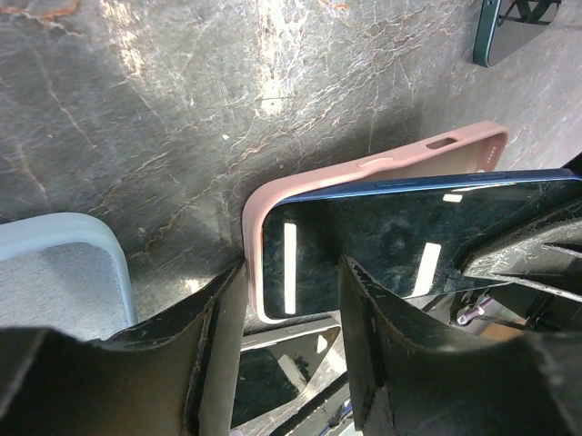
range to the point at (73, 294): 10.7 centimeters.
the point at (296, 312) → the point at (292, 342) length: 4.6 centimeters.
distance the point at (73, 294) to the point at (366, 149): 13.0 centimeters.
